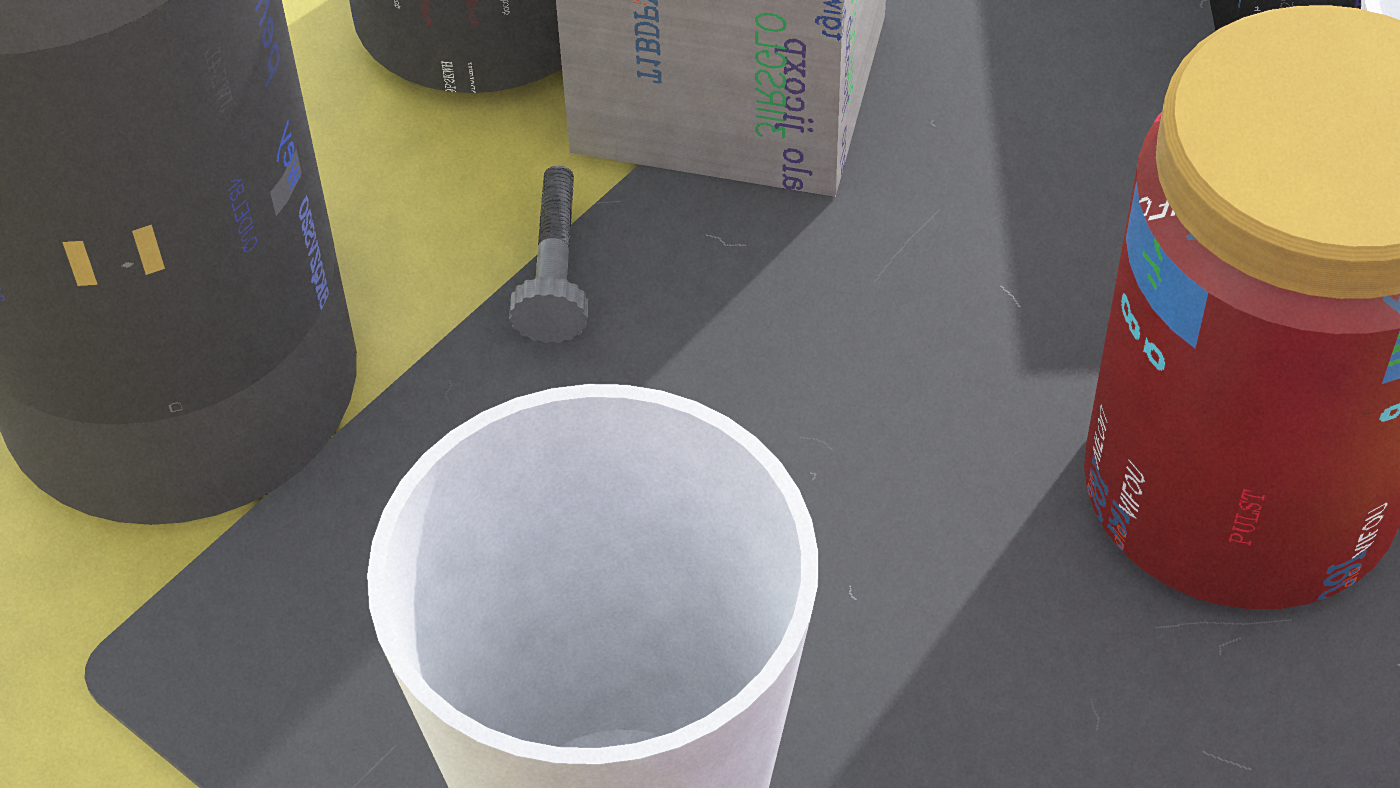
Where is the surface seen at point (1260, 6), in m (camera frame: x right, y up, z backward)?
(0.141, 0.097, -0.614)

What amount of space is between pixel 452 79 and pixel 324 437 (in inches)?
4.54

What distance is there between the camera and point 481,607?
484 mm

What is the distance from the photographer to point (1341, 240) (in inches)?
17.93

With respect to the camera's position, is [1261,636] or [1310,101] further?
[1261,636]

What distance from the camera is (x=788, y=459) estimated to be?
0.582m

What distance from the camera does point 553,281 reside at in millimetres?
591

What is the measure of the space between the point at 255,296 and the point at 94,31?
0.302 ft

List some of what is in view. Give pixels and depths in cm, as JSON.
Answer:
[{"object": "jar", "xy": [1260, 318], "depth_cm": 47.0}]

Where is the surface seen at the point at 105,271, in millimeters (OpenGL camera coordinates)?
(-122, 25, -501)

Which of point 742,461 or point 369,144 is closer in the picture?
point 742,461

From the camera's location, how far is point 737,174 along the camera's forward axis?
24.89 inches

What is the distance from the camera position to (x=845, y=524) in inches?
22.45

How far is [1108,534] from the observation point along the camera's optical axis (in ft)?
1.836

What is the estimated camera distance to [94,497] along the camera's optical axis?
1.864ft

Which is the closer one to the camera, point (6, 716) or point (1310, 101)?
point (1310, 101)

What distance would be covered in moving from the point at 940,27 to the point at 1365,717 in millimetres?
230

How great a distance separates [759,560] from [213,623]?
0.508 feet
